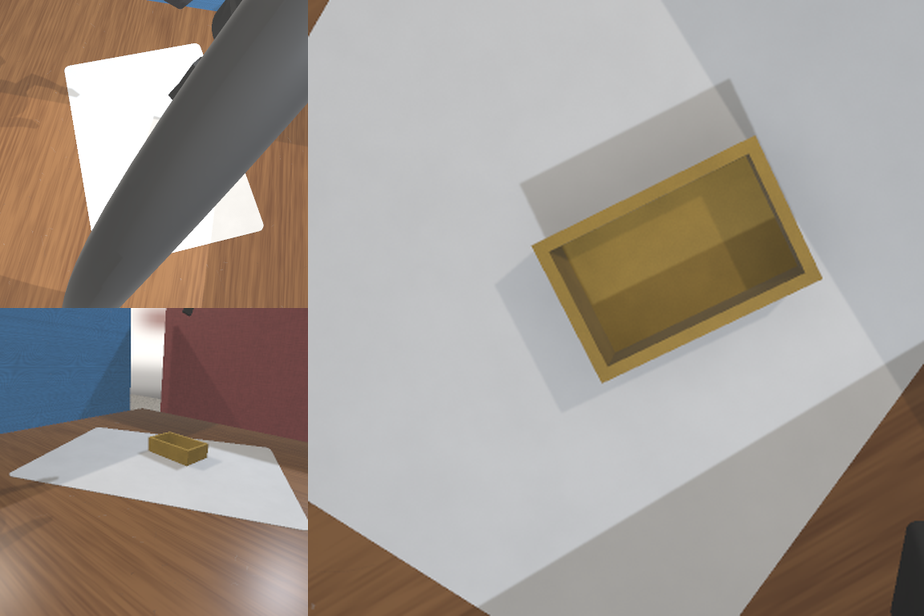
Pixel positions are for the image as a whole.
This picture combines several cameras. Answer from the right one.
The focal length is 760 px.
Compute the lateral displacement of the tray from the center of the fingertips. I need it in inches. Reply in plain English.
In the left-right direction, the tray is displaced from the claw by 0.2 inches right.
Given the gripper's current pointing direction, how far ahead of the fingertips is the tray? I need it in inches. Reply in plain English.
The along-axis distance from the fingertips to the tray works out to 11.0 inches.
